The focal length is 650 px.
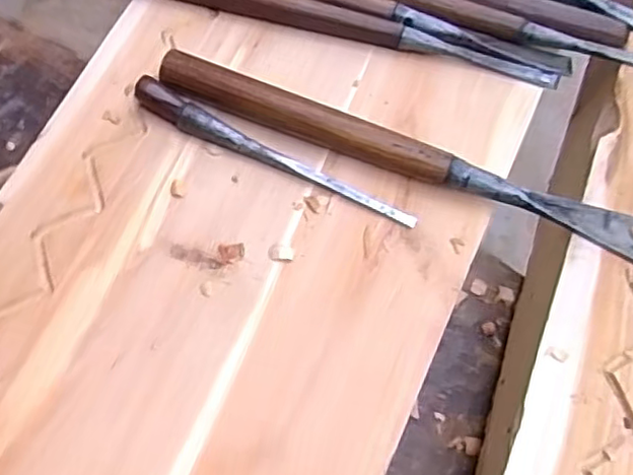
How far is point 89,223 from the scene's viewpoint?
0.936 ft

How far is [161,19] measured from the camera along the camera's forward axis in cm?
34.7

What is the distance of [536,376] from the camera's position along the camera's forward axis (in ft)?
0.897

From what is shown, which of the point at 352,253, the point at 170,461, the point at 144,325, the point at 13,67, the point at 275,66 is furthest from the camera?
the point at 13,67

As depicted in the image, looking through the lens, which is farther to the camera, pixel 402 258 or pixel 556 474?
pixel 402 258

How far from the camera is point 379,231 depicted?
11.95 inches

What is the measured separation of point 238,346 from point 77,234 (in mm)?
87

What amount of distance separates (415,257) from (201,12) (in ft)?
0.587

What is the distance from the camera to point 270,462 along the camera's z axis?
24.8 cm

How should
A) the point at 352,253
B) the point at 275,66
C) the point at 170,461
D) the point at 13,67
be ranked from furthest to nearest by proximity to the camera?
the point at 13,67 → the point at 275,66 → the point at 352,253 → the point at 170,461

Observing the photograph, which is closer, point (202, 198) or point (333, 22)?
point (202, 198)

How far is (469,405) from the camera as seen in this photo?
0.334 metres

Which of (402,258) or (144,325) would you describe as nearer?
(144,325)

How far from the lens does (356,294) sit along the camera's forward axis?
0.952ft

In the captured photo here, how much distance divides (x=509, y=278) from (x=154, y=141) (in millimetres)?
208

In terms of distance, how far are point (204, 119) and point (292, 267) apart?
8.3 centimetres

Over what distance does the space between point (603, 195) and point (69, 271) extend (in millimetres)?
248

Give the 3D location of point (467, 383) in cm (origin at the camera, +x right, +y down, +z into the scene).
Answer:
(7.7, 7.5, 33.9)

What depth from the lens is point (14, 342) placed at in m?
0.258

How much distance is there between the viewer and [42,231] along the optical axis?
0.919ft

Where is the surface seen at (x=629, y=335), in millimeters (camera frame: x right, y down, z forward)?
(134, 42, 286)

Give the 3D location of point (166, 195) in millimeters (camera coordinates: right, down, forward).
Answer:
(-69, -19, 297)

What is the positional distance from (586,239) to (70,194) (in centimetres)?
23.7
